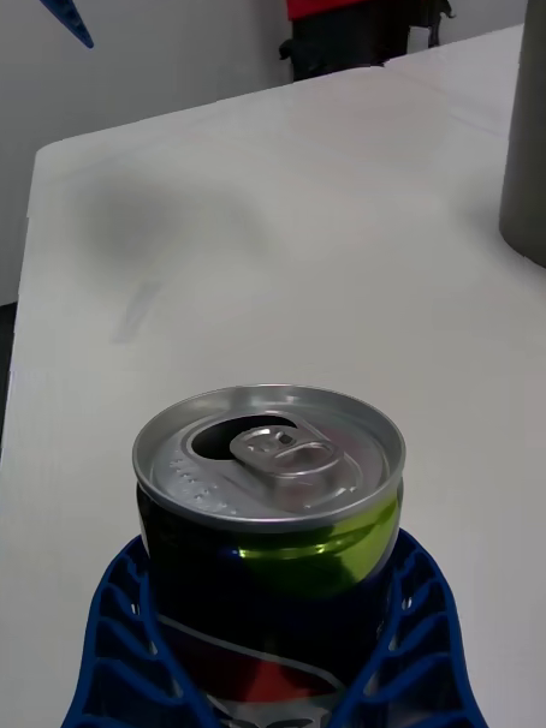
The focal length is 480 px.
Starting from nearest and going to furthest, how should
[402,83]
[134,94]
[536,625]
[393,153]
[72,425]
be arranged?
[536,625], [72,425], [393,153], [402,83], [134,94]

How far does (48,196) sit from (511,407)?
1.877ft

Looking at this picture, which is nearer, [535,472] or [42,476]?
[535,472]

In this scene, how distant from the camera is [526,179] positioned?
0.365m

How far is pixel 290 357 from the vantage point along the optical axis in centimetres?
33.4

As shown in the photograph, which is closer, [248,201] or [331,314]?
[331,314]

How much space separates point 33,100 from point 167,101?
38.5 centimetres

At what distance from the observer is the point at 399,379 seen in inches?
12.25

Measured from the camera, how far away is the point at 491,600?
208mm

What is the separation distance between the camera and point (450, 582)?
216 millimetres

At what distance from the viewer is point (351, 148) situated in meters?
0.590

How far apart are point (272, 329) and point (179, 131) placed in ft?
1.590

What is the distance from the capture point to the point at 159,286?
0.415 m

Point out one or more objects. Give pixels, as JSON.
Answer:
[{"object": "can", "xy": [271, 491]}]

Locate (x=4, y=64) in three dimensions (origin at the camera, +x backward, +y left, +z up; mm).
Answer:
(-1302, 741, 827)

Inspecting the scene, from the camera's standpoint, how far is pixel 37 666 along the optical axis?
208 mm

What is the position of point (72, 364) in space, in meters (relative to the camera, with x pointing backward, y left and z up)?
(-0.355, 0.151, -0.001)

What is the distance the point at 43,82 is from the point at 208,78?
0.469m
